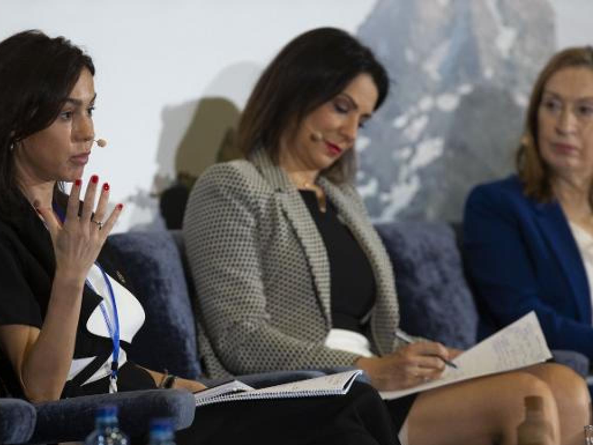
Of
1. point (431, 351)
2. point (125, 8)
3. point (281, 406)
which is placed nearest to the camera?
point (281, 406)

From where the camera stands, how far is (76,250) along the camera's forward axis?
4.88 meters

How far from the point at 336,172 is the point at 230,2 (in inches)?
32.2

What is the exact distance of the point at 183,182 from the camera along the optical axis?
321 inches

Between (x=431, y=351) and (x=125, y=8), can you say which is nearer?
(x=431, y=351)

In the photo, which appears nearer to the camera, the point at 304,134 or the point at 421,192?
the point at 304,134

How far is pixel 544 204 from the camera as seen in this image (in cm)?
871

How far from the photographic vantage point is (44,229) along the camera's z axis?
5295 mm

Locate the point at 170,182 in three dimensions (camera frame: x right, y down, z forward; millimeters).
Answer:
(-400, -126, 8077)

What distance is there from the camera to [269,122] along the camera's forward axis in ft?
24.6

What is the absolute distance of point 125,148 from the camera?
7791 millimetres

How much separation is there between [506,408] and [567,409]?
29cm

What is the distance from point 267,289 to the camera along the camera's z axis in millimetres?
7031

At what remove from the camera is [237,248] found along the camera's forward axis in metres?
6.85

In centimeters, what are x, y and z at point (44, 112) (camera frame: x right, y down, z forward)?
(-53, -23, 531)

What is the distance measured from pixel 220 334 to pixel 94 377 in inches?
56.0

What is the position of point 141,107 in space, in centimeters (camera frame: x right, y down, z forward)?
(-48, -36, 792)

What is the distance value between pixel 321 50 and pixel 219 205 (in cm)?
77

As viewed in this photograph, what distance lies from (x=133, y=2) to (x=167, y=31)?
259 millimetres

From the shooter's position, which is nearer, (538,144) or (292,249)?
(292,249)

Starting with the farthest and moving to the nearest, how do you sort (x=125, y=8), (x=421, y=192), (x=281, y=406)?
1. (x=421, y=192)
2. (x=125, y=8)
3. (x=281, y=406)

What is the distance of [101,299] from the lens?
540 cm

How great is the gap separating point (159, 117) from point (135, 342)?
1.42 meters
